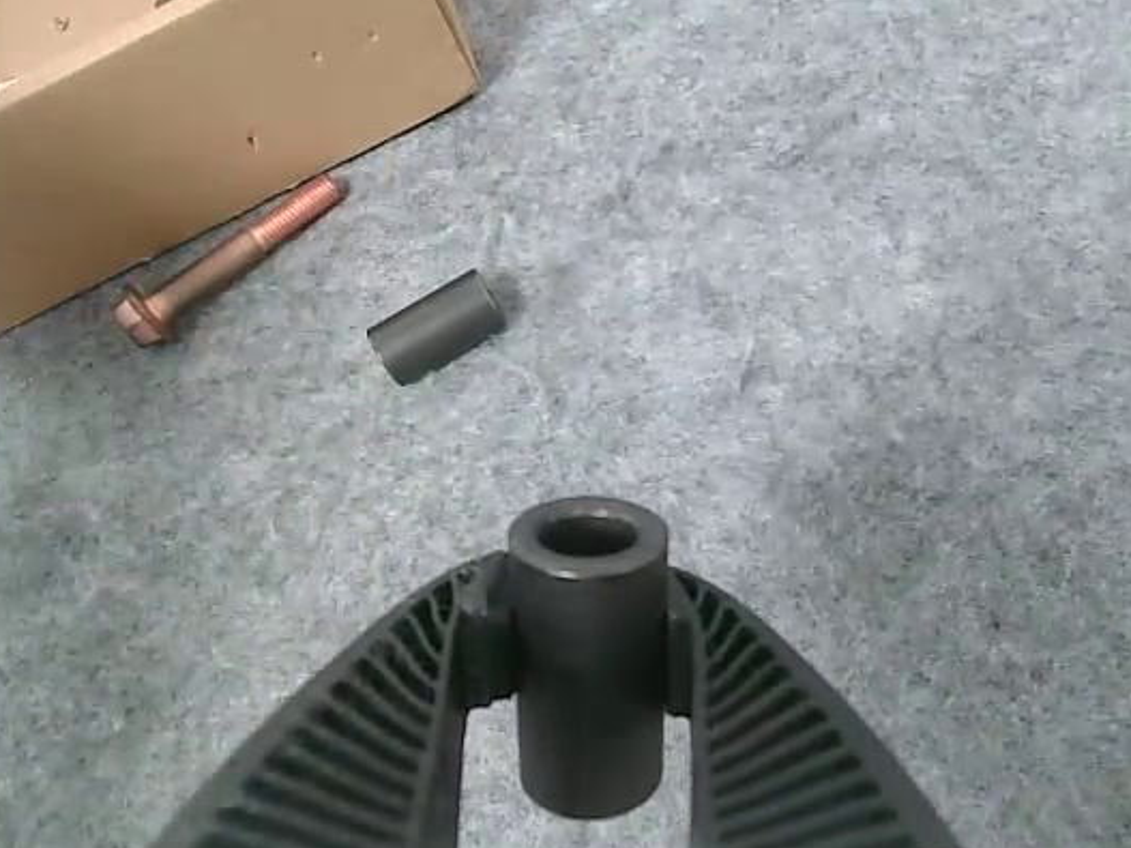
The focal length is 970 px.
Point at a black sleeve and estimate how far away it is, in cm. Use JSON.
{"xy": [586, 647], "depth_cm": 11.9}
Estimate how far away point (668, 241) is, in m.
0.270
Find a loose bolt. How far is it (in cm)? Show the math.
Pixel: (228, 260)
Edges: (125, 329), (345, 194)
Span in pixels = sqrt((345 - 125)^2 + (329 - 194)^2) = 258 px
Physical span: about 7.4 cm
Depth = focal length * physical span / span in pixels = 970 * 7.4 / 258 = 27.8 cm
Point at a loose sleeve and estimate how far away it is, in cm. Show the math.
Pixel: (436, 325)
Edges: (383, 362), (494, 296)
Span in pixels = sqrt((494 - 383)^2 + (362 - 296)^2) = 129 px
Physical span: about 3.4 cm
Depth = focal length * physical span / span in pixels = 970 * 3.4 / 129 = 25.6 cm
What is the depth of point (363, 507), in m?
0.256
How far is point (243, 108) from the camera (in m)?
0.274
